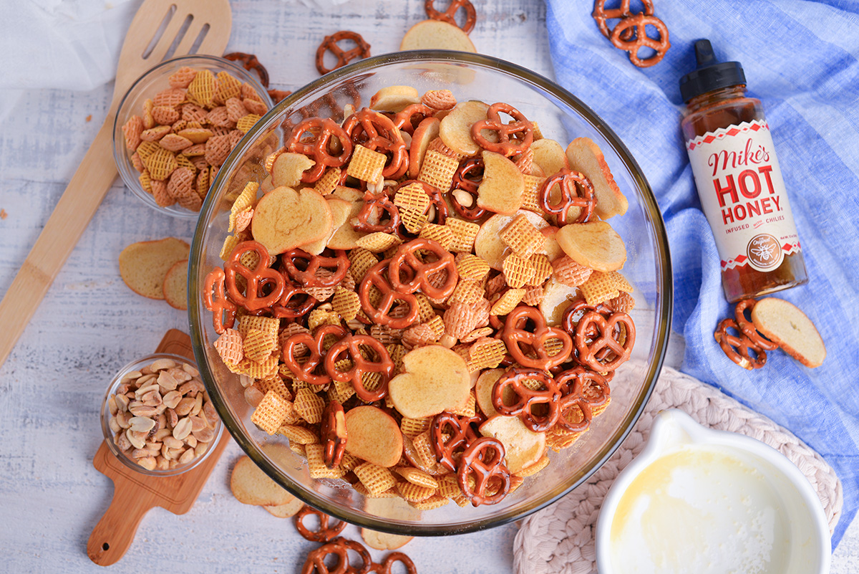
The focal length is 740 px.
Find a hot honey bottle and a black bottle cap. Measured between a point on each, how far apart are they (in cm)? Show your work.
Hot honey bottle: pixel (739, 181), depth ≈ 48.3 cm
Black bottle cap: pixel (709, 73), depth ≈ 48.4 cm
Difference in the image plane ≈ 7.4 cm
Depth difference = 48.4 - 48.3 = 0.1 cm
Straight-line distance = √(difference in the image plane² + depth difference²) = √(7.4² + 0.1²) = 7.4 cm
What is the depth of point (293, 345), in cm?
38.7
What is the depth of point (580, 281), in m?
0.395
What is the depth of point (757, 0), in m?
0.509
